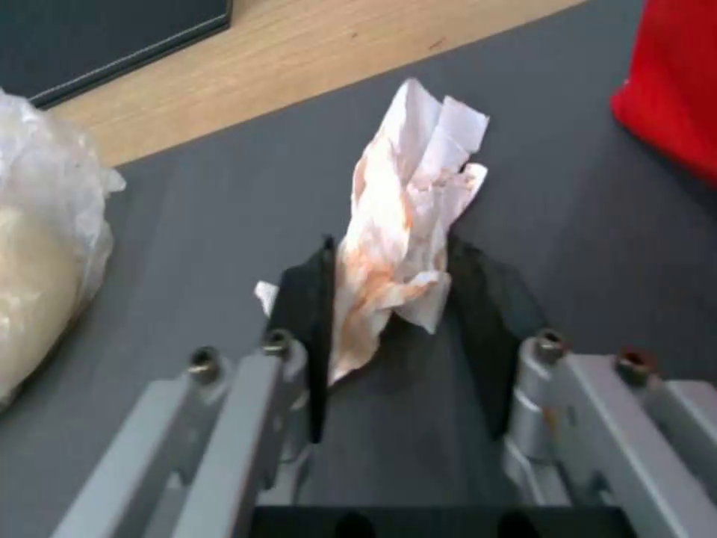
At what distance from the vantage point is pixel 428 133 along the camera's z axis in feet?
0.453

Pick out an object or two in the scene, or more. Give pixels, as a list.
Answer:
- crumpled white tissue [403,224]
